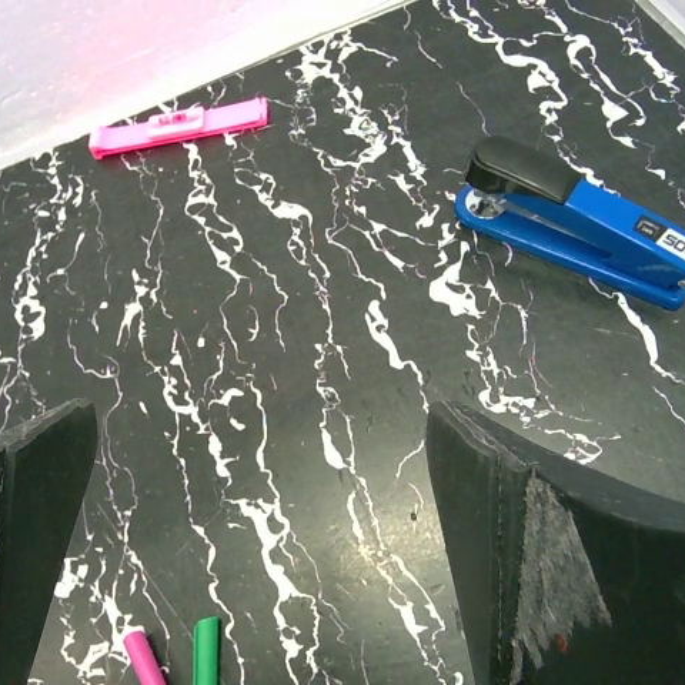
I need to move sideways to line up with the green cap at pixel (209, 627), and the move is 0.036 meters to the left.
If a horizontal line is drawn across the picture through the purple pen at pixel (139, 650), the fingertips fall above it.
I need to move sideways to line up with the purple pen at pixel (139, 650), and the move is 0.074 meters to the left.
